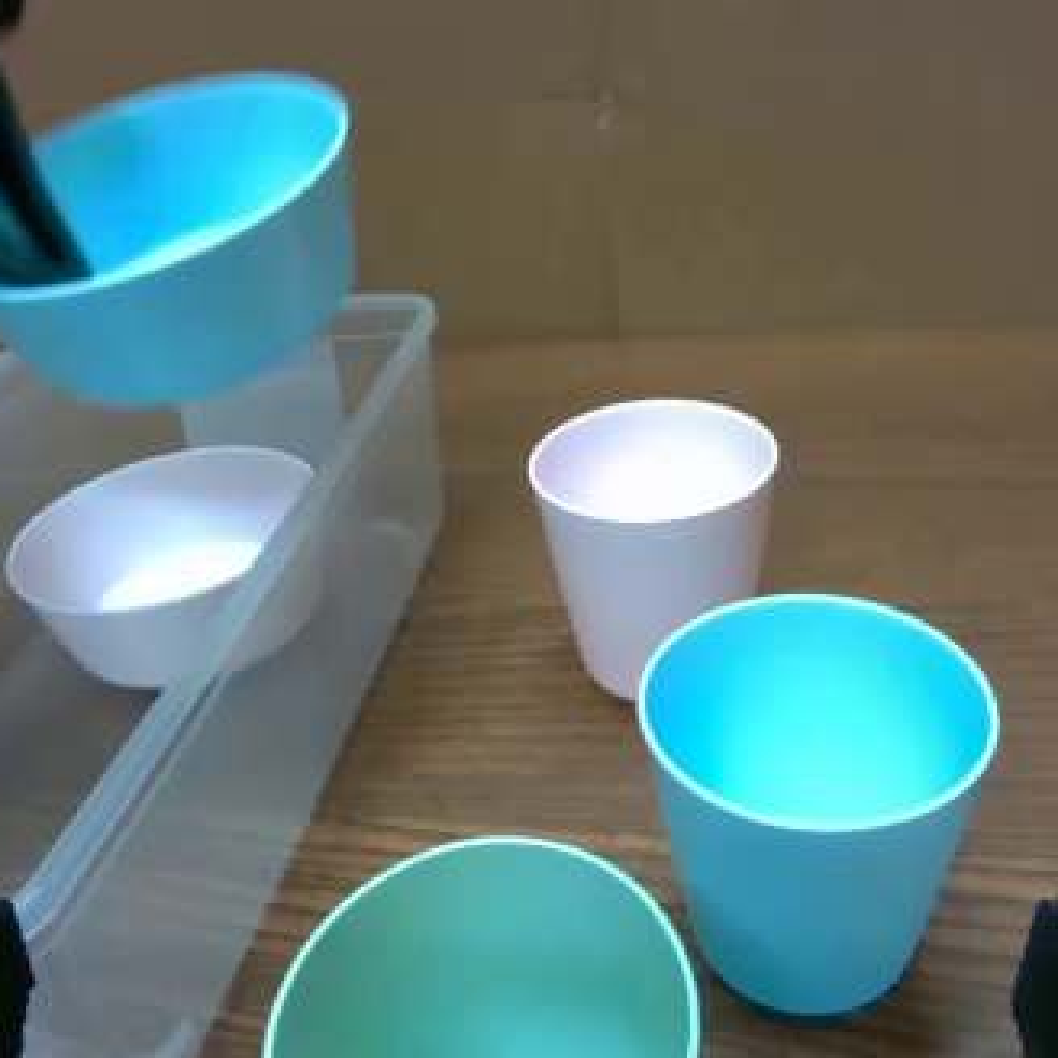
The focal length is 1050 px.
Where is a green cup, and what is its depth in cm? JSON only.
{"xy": [485, 1033], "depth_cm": 23.0}
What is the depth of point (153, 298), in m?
0.268
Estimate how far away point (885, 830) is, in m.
0.203
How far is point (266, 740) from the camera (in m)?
0.289
